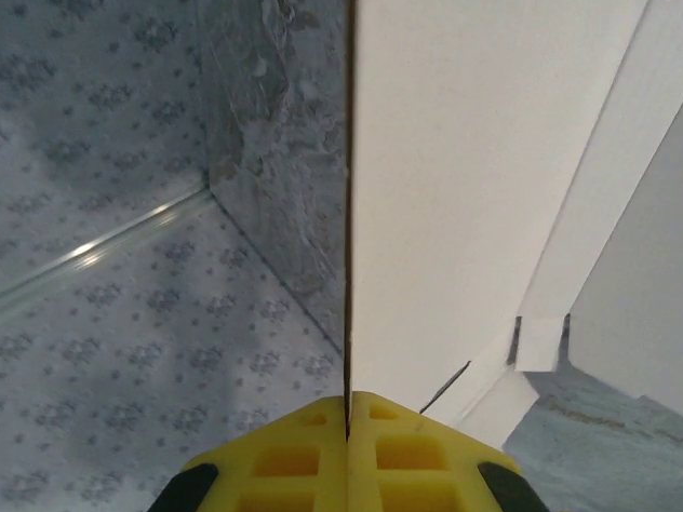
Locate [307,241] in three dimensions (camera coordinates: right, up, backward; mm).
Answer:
(-42, 18, -521)

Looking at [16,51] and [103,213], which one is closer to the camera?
[16,51]

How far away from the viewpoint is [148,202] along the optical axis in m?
0.672

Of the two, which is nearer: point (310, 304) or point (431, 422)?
point (431, 422)

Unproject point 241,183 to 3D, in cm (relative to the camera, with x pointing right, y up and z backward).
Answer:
(-13.8, 10.1, -58.3)

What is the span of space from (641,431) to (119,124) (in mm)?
594

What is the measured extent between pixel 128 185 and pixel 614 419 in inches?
24.84

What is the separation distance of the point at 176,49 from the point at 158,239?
324 mm

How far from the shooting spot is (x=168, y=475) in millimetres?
562

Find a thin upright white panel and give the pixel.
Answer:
(471,182)

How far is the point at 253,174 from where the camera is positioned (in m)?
0.534

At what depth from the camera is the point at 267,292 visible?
2.310ft

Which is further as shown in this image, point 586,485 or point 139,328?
point 139,328

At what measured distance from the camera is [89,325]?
619mm

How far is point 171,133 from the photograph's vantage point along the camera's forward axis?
0.585 meters

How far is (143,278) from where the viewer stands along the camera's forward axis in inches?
26.22

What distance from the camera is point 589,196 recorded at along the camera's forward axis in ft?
0.677

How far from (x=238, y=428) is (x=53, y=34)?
1.695ft
